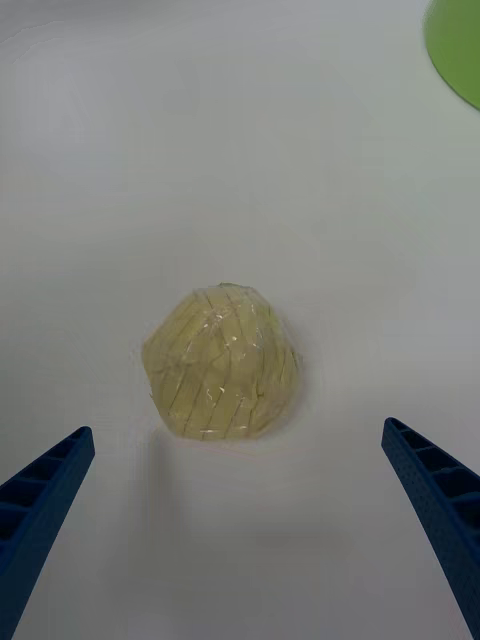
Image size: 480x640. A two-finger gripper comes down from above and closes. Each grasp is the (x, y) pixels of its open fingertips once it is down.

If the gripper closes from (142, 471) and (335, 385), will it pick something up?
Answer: No

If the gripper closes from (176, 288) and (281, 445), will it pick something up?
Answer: Yes

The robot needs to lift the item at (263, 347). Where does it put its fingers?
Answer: [[119, 384], [315, 350]]

